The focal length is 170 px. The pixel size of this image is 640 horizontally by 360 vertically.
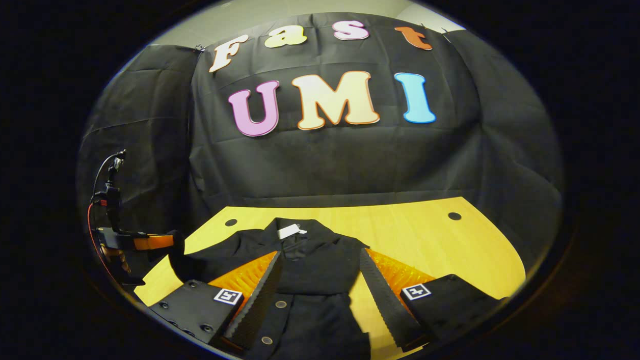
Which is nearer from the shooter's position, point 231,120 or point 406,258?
point 406,258

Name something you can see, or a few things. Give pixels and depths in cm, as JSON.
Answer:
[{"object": "yellow table", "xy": [426, 236], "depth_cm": 36.3}, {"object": "black jacket", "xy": [309, 266], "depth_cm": 32.9}]

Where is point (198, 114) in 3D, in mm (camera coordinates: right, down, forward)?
(-734, -484, 762)

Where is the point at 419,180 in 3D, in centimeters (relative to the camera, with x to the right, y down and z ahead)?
(49.1, -1.2, 73.2)

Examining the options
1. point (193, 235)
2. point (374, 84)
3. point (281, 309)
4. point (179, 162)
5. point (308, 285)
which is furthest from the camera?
point (179, 162)

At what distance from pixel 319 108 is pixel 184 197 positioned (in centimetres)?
97.0

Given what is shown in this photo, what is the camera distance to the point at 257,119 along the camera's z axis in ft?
2.487

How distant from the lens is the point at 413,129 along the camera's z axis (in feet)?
2.135

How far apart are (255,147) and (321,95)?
0.432m

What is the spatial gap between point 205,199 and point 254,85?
2.758 ft

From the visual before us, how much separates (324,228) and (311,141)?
1.494 feet

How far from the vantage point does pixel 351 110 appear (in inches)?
26.60

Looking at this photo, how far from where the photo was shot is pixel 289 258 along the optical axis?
0.367 metres

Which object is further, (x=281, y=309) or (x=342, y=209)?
(x=342, y=209)

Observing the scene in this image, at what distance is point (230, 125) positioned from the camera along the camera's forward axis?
30.51 inches

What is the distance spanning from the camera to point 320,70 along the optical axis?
629 mm

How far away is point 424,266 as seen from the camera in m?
0.260

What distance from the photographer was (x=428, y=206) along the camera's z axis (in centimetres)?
51.1
